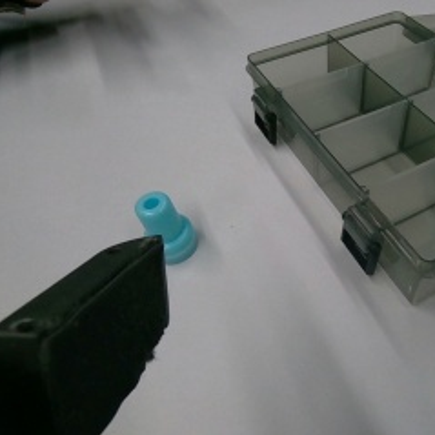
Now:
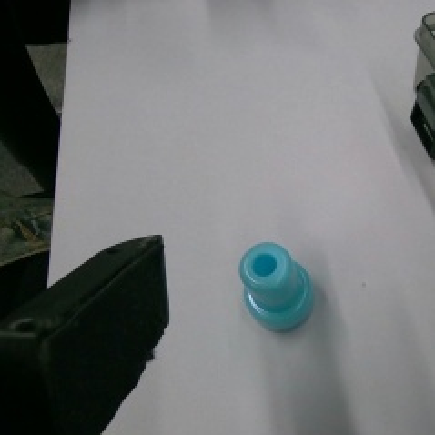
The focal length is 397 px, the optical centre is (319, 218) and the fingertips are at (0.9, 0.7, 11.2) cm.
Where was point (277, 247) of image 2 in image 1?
[160, 193]
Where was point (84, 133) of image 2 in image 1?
[7, 170]
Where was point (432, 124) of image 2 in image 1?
[263, 119]
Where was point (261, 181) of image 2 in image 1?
[154, 177]
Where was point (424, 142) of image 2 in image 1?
[266, 135]
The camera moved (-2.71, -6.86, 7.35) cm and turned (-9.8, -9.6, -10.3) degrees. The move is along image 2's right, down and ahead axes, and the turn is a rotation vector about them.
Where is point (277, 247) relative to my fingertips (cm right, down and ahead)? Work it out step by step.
Same point in image 1: (160, 193)
Lens distortion: small
With the camera's turn undone = (160, 193) rotated by (9.8, 9.6, 10.3) degrees = (242, 105)
Shift in y = 105 - 247 = -142 px
Pixels from centre = 105 - 218 = -113 px
Depth = (focal length · move down - pixels from centre · move ahead) / shift = (397 · (-6.86) - (-113) · 7.35) / (-142) = (-2723.42 - (-830.55)) / (-142) = -1892.87 / (-142) = 13.3 cm
Right of the camera = (x - centre x) · depth / focal length = (277 - 319) · 13.3 / 397 = -1.4 cm
Down from the camera = (y - centre y) · depth / focal length = (247 - 218) · 13.3 / 397 = 1.0 cm
Offset = (right, down, depth) - fingertips = (-1.4, 1.0, 13.3) - (0.9, 0.7, 11.2) = (-2.3, 0.3, 2.1) cm
Between the fingers? no
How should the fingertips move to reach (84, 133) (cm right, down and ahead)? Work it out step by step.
Same point in image 1: (7, 170)
Lens distortion: small
With the camera's turn undone = (7, 170) rotated by (9.8, 9.6, 10.3) degrees = (110, 61)
Shift in y = 61 - 133 = -72 px
Pixels from centre = 61 - 218 = -157 px
Depth = (focal length · move down - pixels from centre · move ahead) / shift = (397 · (-6.86) - (-157) · 7.35) / (-72) = (-2723.42 - (-1153.95)) / (-72) = -1569.47 / (-72) = 21.8 cm
Right of the camera = (x - centre x) · depth / focal length = (84 - 319) · 21.8 / 397 = -12.9 cm
Down from the camera = (y - centre y) · depth / focal length = (133 - 218) · 21.8 / 397 = -4.7 cm
Offset = (right, down, depth) - fingertips = (-12.9, -4.7, 21.8) - (0.9, 0.7, 11.2) = (-13.8, -5.4, 10.6) cm
Between the fingers? no
